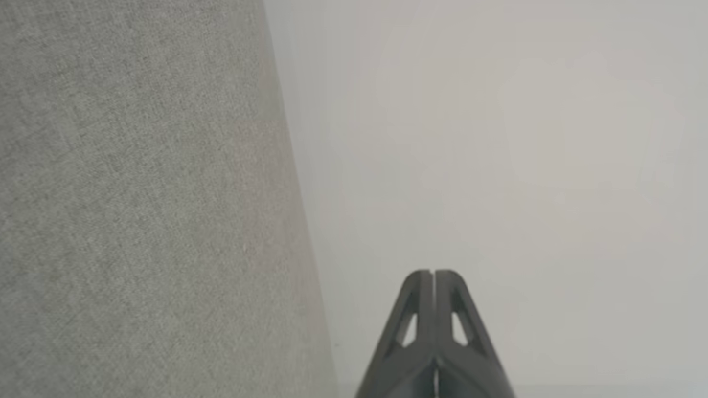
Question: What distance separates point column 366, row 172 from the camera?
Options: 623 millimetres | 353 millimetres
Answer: 623 millimetres

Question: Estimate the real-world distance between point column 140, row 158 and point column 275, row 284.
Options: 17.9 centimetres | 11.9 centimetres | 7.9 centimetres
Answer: 17.9 centimetres

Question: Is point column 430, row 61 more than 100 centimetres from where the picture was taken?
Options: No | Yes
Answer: No

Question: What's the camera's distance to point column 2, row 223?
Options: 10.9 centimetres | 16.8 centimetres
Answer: 16.8 centimetres

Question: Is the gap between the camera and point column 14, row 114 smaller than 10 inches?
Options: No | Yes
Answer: Yes

